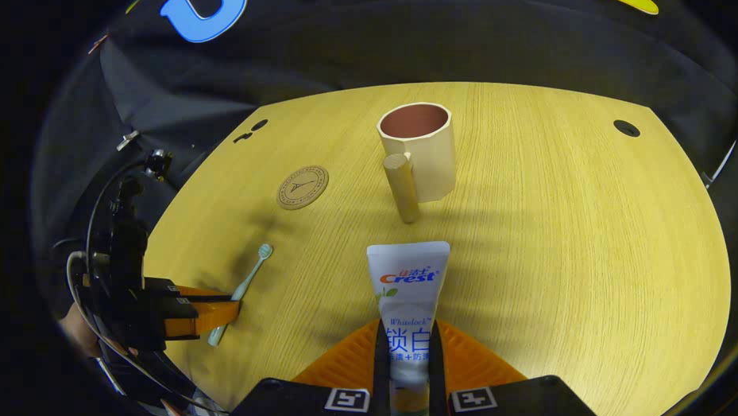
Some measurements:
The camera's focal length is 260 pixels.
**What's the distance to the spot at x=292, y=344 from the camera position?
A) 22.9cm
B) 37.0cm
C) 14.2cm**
A

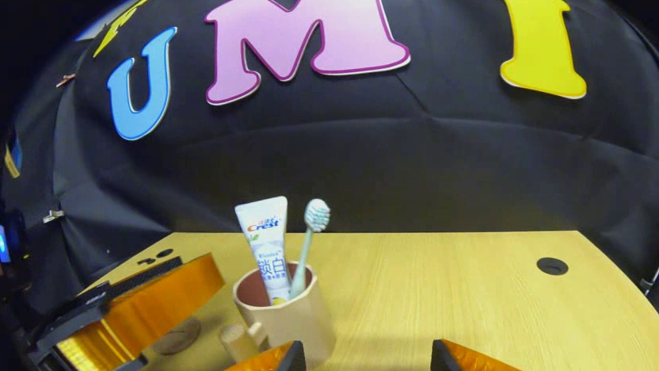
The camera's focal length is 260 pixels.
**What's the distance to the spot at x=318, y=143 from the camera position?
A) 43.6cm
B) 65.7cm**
A

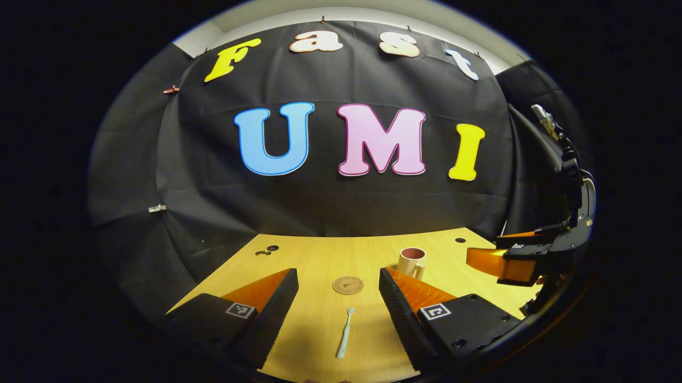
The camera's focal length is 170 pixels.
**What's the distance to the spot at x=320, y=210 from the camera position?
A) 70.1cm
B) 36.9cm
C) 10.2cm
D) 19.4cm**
A

